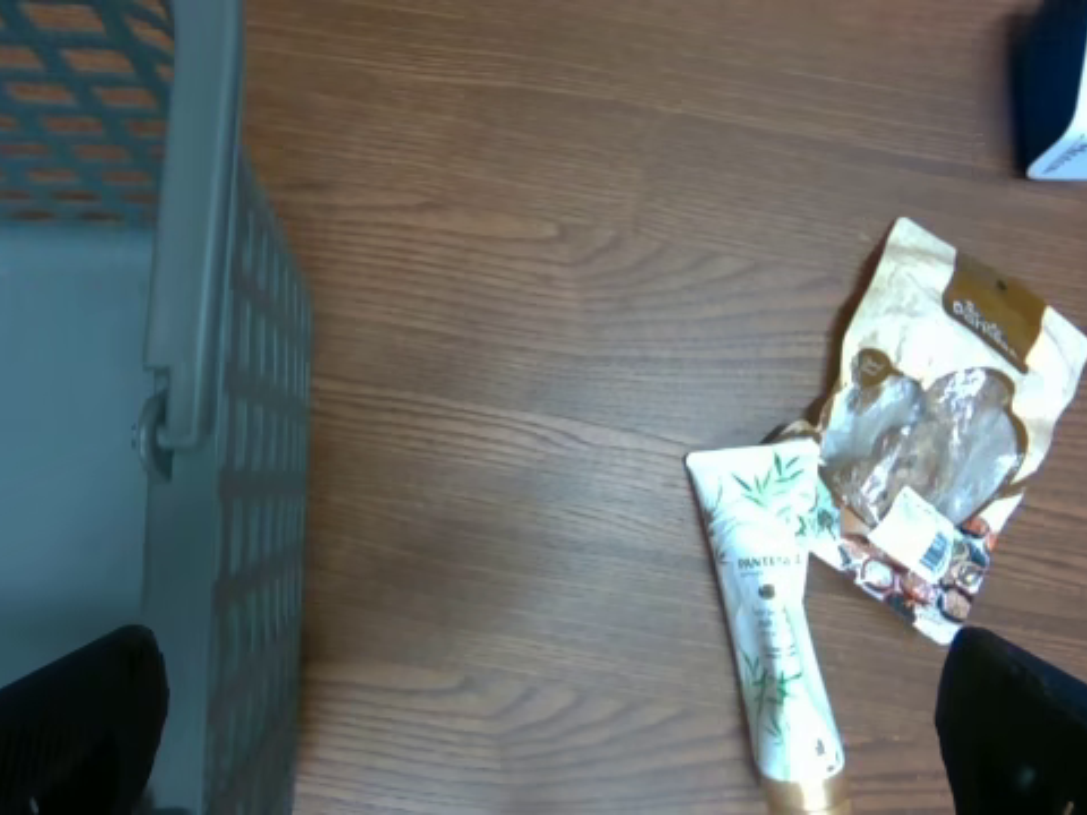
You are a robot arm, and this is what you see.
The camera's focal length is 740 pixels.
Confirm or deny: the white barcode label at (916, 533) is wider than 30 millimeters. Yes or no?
yes
